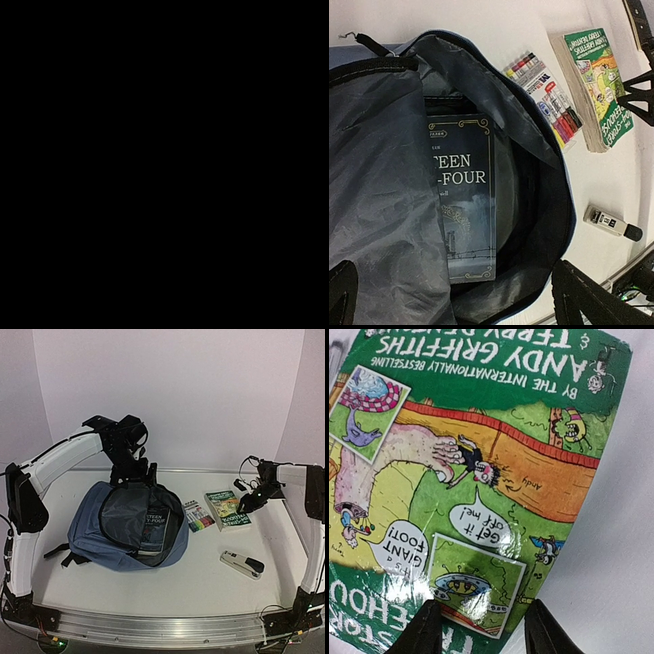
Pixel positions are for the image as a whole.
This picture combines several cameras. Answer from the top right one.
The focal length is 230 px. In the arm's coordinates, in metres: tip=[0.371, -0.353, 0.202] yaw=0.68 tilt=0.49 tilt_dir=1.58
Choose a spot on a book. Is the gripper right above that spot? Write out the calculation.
Book: pixel (463, 196)
Spot straight below the gripper: (420, 211)
Offset right in the image ~ 0.059 m
Offset up in the image ~ -0.004 m
Image right, in the arm's axes = (cos(yaw), sin(yaw)) = (cos(0.68), sin(0.68)) = (0.778, 0.629)
Image up, in the arm's axes = (-sin(yaw), cos(yaw)) = (-0.629, 0.778)
Move = offset right * image right + offset up * image up = 0.059 * (0.778, 0.629) + (-0.004) * (-0.629, 0.778) = (0.048, 0.034) m
Target = tip + move = (0.371, -0.353) + (0.048, 0.034) = (0.419, -0.319) m
Distance to move = sqrt(0.048**2 + 0.034**2) = 0.059 m
Lined up (within 0.02 m)? 0.059 >= 0.02, so no
